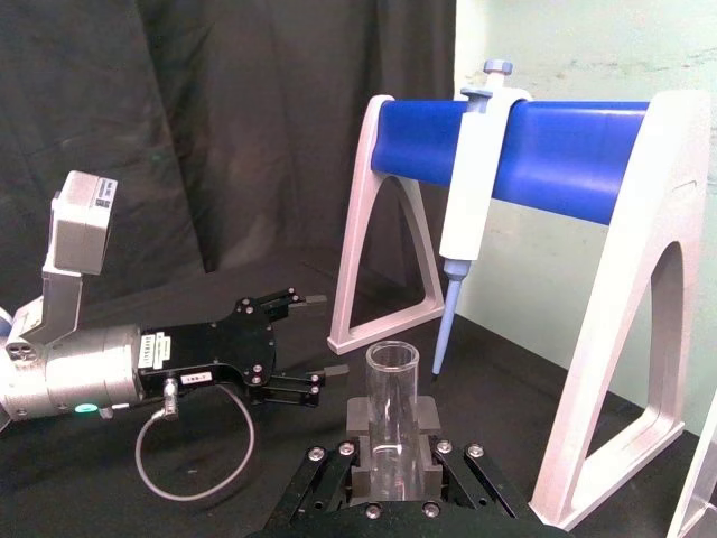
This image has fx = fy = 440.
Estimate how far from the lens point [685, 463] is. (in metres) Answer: approximately 0.345m
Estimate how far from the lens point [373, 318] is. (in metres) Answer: approximately 0.583m
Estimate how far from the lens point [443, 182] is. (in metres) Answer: approximately 0.367m
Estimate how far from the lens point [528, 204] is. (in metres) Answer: approximately 0.299m
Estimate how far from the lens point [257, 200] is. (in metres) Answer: approximately 0.758m
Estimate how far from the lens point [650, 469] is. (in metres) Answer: approximately 0.342m
